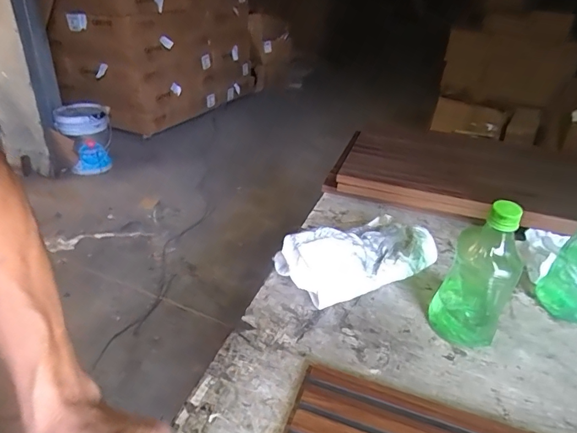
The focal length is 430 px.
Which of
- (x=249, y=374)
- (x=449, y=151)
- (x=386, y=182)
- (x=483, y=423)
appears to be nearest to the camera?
(x=483, y=423)

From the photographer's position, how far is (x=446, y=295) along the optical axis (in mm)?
561

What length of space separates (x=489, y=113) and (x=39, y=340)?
2.740 meters

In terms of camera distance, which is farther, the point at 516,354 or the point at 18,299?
the point at 516,354

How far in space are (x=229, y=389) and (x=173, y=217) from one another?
1869 millimetres

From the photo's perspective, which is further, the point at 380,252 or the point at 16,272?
the point at 380,252

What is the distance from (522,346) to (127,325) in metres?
1.395

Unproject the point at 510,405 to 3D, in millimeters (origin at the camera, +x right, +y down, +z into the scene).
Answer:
(238, 203, 459)

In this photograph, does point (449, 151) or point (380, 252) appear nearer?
point (380, 252)

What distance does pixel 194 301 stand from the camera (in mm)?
1689

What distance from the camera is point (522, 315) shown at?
57.9cm

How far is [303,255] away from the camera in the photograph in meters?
0.576

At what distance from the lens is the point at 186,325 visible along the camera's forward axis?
159.0 centimetres

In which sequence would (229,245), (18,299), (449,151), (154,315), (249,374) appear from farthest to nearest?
(229,245)
(154,315)
(449,151)
(249,374)
(18,299)

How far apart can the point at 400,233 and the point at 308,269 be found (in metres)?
0.169

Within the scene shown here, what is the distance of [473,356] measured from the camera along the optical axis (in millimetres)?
514

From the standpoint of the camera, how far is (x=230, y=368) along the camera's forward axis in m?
0.480

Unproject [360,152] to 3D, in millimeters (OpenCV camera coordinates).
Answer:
(155, -137, 913)

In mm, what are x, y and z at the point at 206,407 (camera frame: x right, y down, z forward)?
(-83, 195, 436)

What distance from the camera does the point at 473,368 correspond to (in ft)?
1.636

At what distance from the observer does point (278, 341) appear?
20.35 inches

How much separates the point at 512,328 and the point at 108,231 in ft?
6.443

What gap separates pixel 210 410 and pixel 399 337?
24.3 centimetres
